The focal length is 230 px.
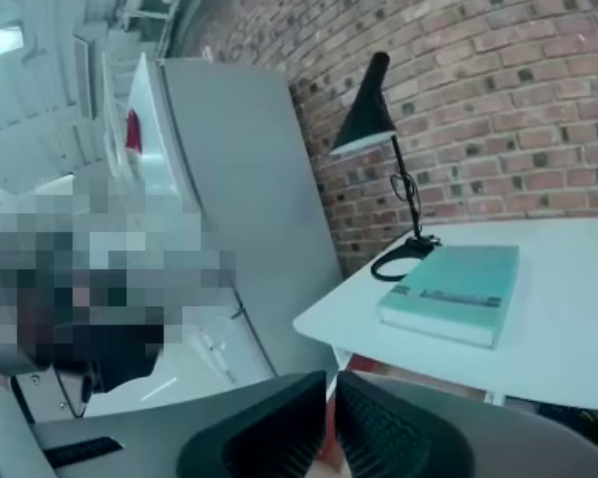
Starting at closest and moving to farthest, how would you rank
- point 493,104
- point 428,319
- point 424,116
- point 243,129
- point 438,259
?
point 428,319 → point 438,259 → point 493,104 → point 424,116 → point 243,129

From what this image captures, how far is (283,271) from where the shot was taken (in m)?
0.814

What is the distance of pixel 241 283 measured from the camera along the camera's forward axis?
70.8 centimetres

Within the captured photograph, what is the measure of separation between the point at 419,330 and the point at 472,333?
0.240ft

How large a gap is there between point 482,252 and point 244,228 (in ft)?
2.073

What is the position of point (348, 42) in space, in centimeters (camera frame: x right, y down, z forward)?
(15.2, -70.3, 69.3)

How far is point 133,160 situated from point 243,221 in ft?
2.022

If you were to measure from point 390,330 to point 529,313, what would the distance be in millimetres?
201

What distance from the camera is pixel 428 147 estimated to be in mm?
642

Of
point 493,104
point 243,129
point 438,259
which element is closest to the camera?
point 438,259

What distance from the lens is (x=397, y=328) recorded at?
0.992ft

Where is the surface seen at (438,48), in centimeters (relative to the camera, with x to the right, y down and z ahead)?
(38.0, -56.7, 50.8)

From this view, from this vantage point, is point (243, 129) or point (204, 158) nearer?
point (204, 158)

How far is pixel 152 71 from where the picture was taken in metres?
0.547

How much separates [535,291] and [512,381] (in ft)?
0.606

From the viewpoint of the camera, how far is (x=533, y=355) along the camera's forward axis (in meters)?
0.160

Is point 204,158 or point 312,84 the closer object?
point 204,158

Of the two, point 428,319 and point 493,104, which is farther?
point 493,104

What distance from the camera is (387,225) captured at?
847 millimetres

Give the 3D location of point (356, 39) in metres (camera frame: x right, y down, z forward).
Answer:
(0.174, -0.699, 0.669)

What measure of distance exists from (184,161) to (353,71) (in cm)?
63.3

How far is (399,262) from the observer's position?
20.26 inches

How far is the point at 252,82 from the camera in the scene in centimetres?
76.9
